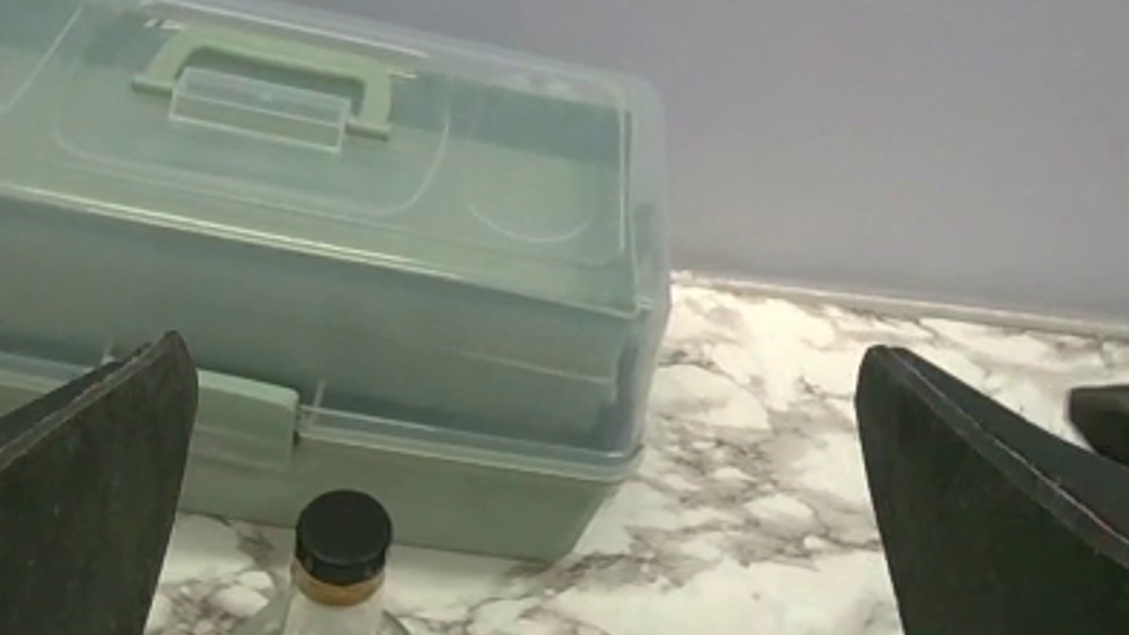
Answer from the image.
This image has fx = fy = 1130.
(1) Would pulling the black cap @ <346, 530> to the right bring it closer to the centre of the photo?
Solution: yes
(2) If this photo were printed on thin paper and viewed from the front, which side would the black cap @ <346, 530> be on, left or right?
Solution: left
